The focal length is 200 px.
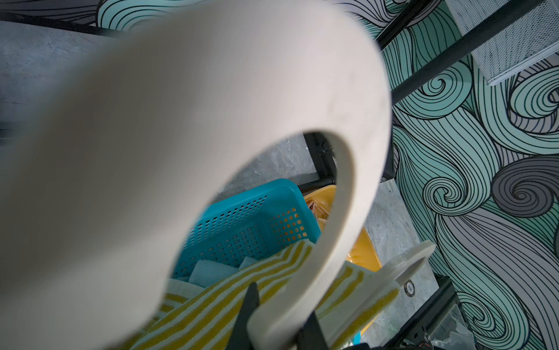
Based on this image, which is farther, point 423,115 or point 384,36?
point 384,36

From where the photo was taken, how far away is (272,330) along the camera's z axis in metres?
0.064

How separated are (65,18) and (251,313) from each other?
0.563 meters

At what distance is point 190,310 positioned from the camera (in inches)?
9.39

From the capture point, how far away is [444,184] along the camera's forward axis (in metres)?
0.588

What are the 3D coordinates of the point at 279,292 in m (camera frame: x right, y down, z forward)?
(0.001, 0.043, 0.079)

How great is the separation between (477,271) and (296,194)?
2.084 ft

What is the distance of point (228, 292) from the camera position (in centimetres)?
24.7

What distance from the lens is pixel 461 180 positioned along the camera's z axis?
55.4 centimetres

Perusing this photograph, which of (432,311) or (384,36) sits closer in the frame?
(432,311)

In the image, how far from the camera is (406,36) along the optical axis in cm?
61.1

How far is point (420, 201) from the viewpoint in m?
0.649

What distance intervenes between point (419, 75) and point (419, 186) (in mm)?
461

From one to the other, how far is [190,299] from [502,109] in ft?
2.478

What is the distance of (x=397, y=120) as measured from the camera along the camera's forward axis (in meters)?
0.665

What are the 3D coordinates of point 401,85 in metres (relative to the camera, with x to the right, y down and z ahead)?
(0.205, -0.142, 0.319)

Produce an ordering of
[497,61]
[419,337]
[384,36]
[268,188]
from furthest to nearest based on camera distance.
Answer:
[384,36] > [419,337] > [497,61] > [268,188]
